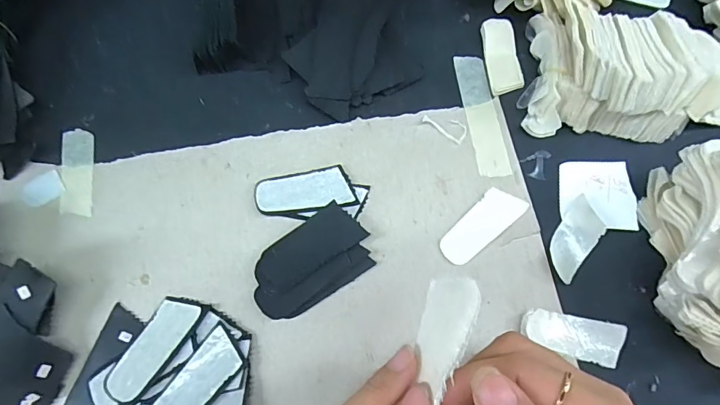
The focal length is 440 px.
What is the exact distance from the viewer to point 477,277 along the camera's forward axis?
1.005 ft

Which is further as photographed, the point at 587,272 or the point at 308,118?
the point at 308,118

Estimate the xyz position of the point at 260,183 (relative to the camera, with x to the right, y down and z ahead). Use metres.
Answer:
(-0.074, -0.014, 0.323)

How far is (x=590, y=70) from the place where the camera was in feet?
0.991

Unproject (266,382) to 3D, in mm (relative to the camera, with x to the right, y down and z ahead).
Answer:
(-62, 119, 289)

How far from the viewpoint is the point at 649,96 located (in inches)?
11.71

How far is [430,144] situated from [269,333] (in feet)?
0.599

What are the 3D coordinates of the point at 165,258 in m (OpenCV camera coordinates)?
(-0.140, 0.041, 0.314)

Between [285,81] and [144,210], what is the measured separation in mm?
147

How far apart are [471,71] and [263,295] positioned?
0.240 meters

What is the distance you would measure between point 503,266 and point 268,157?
19.1 cm

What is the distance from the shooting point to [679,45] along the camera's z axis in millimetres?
298

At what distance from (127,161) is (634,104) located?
1.220 feet

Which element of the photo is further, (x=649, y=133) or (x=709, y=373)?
(x=649, y=133)

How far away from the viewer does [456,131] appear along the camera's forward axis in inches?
13.35

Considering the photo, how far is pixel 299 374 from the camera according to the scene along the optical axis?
0.953 ft

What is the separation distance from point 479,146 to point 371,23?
0.128m

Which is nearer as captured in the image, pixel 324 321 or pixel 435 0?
pixel 324 321

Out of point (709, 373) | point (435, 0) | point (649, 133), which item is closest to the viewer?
point (709, 373)

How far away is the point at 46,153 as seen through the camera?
33.3 centimetres

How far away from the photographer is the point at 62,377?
0.283m

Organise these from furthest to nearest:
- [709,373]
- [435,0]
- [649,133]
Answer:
[435,0]
[649,133]
[709,373]

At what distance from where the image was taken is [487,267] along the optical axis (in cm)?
30.9
